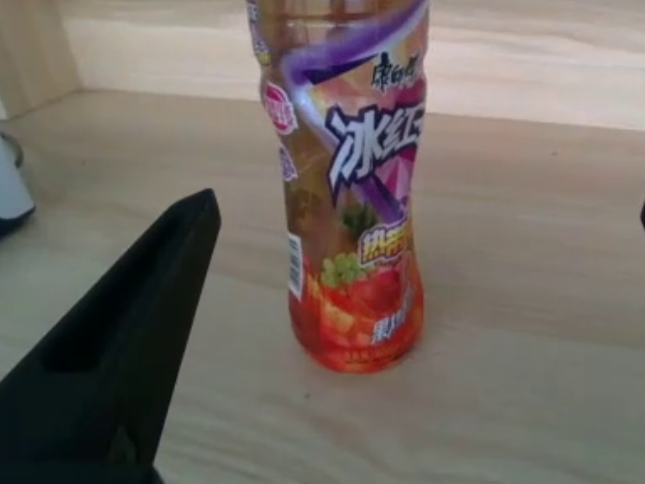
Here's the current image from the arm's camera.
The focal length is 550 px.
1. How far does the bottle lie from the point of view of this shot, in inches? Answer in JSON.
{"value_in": 7.8}
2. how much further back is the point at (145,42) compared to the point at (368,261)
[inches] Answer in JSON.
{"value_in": 15.3}
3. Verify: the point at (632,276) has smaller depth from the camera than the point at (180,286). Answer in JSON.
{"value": false}
